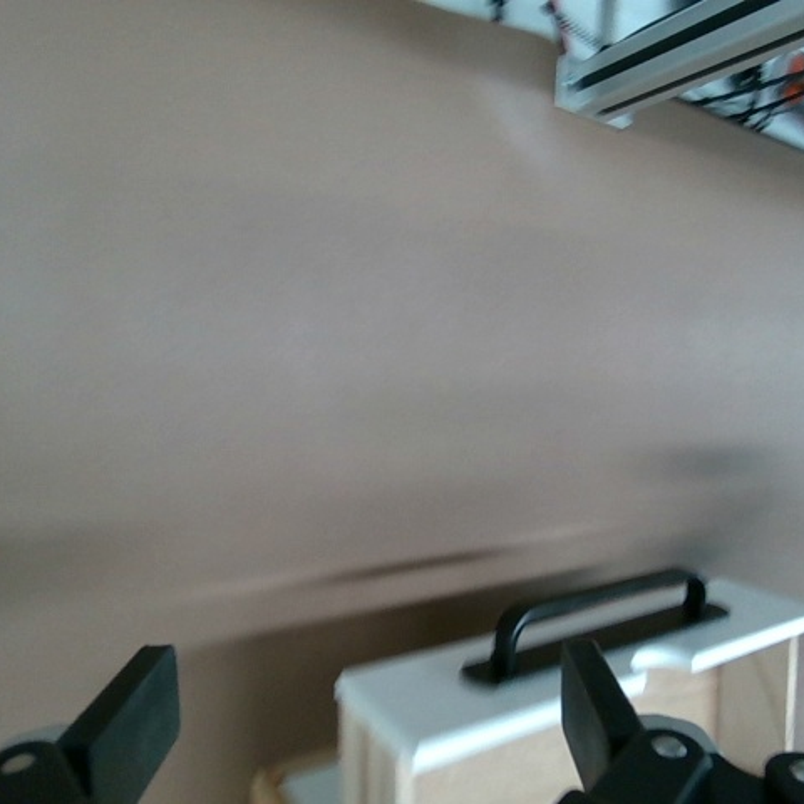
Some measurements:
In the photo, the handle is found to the right of the gripper.
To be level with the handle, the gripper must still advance 173 millimetres.
